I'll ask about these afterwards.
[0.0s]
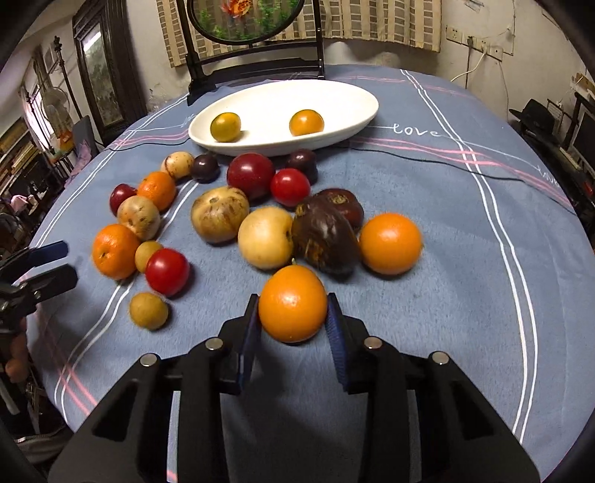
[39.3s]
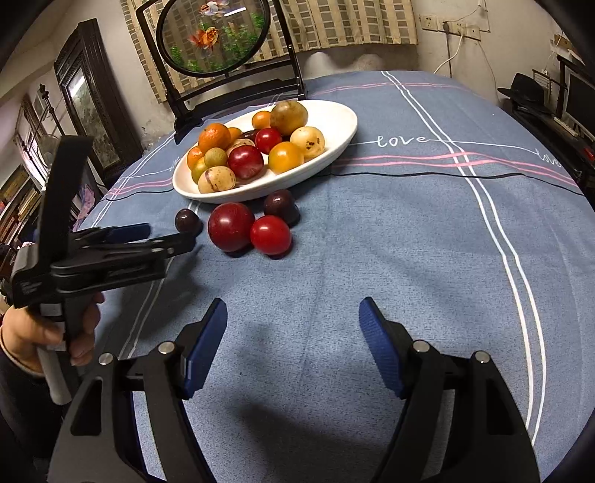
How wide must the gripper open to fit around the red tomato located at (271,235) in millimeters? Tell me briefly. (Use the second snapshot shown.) 32 millimeters, roughly.
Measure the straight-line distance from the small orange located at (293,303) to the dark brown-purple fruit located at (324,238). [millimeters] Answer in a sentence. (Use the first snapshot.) The distance is about 35 millimeters.
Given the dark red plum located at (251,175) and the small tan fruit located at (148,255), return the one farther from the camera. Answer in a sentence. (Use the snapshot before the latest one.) The farther one is the dark red plum.
